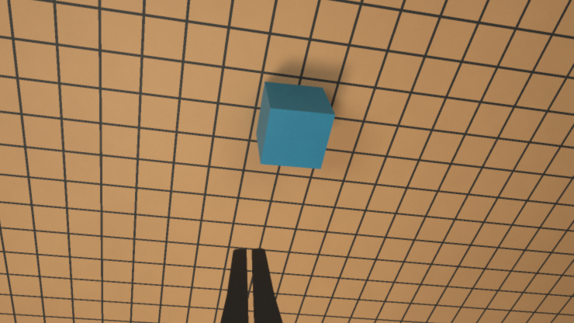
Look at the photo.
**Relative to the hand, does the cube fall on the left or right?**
Right

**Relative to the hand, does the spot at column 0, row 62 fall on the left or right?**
Left

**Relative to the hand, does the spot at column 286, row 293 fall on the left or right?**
Right

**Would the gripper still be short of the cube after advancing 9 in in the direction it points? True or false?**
False

